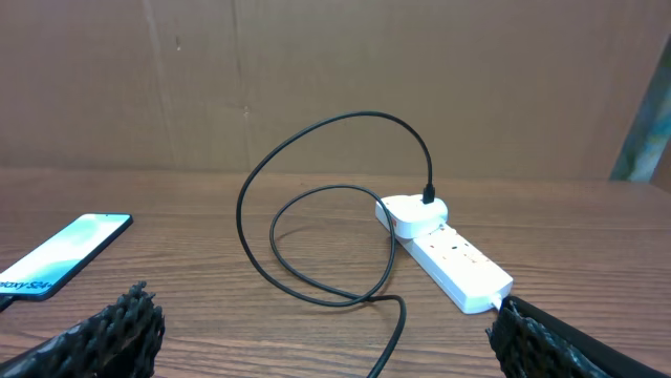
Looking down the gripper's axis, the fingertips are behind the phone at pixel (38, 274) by 22 cm.
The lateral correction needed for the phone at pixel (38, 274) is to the left.
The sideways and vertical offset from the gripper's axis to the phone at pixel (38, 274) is 32 cm to the left and 17 cm down.
